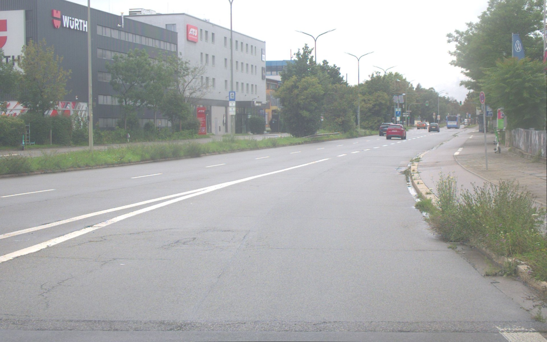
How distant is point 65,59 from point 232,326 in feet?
230

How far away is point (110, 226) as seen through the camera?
16.1m

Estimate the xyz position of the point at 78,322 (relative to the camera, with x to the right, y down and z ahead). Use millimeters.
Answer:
(-1602, 1276, 8078)

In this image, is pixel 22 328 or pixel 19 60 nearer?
pixel 22 328

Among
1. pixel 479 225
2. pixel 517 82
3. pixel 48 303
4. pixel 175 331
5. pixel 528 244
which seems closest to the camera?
pixel 175 331

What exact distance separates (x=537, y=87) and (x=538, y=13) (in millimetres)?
26030

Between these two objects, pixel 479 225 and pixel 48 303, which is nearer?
pixel 48 303

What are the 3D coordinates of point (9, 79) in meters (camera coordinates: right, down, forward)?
(-17.85, -5.91, 66.38)

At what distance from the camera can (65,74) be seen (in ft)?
246

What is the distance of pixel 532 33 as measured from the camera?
2748 inches

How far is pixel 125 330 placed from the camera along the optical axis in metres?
7.77

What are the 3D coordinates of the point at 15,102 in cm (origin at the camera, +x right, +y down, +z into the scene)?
(-1775, -448, 6768)

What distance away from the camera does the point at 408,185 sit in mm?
27971

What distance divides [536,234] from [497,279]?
1436mm

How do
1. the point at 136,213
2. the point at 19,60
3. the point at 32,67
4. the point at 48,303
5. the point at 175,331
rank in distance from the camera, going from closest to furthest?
the point at 175,331
the point at 48,303
the point at 136,213
the point at 19,60
the point at 32,67

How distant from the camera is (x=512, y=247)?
11.6 m

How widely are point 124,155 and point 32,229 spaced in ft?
81.4

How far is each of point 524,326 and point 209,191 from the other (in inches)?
664

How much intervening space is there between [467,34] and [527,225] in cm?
6319

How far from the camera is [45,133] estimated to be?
73.8 m

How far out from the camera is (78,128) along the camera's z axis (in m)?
76.6

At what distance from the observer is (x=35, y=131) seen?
224 ft
